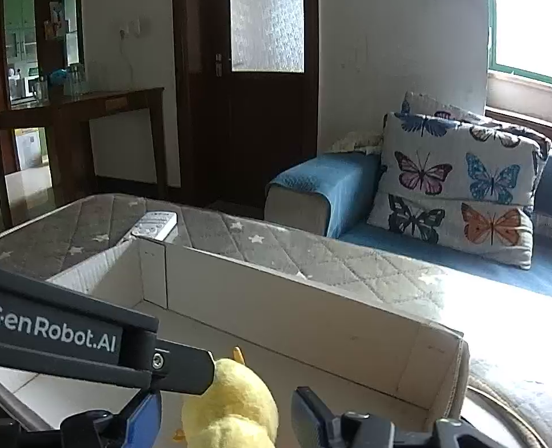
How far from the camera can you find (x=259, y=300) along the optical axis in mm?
318

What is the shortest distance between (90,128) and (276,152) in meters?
1.377

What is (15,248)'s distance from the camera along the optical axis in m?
0.509

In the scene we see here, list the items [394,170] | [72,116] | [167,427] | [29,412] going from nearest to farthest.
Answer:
[29,412] → [167,427] → [394,170] → [72,116]

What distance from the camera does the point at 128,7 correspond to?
2308 millimetres

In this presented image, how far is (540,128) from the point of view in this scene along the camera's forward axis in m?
1.799

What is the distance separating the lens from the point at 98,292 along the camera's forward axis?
12.67 inches

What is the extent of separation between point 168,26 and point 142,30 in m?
0.208

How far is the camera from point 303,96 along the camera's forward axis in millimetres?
2215

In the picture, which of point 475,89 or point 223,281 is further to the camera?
point 475,89

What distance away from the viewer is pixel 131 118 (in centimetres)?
255.9

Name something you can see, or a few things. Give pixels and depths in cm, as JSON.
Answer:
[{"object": "box", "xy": [312, 320], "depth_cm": 30.0}]

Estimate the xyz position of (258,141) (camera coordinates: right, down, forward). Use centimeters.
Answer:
(-9.3, -47.5, 241.6)

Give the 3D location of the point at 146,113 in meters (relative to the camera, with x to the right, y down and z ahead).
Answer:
(-0.778, -0.707, 2.495)

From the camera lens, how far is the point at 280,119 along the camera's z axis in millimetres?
2308

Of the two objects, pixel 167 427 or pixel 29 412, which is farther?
pixel 167 427

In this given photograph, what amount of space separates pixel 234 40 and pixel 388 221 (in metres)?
1.584

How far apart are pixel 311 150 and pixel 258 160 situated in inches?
17.02
